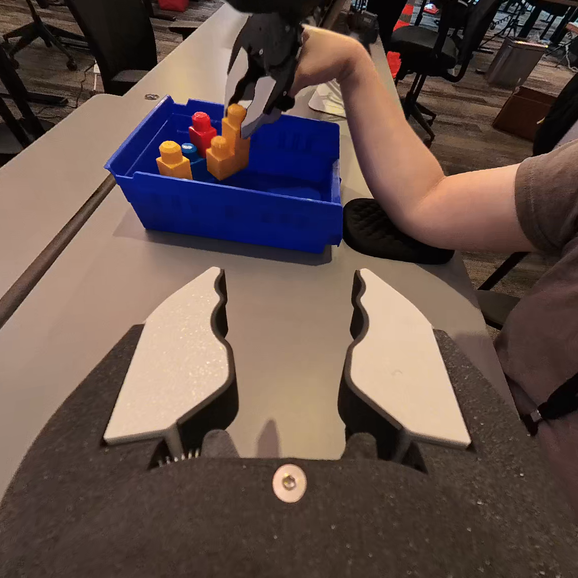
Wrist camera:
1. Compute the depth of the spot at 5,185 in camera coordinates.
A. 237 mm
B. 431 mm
B.
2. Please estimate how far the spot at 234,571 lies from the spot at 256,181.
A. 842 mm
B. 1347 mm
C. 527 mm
C.
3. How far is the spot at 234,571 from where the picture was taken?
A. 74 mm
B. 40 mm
B.
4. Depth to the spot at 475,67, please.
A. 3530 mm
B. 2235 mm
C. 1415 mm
A.
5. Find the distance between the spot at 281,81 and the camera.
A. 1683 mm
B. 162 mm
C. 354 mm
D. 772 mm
C.
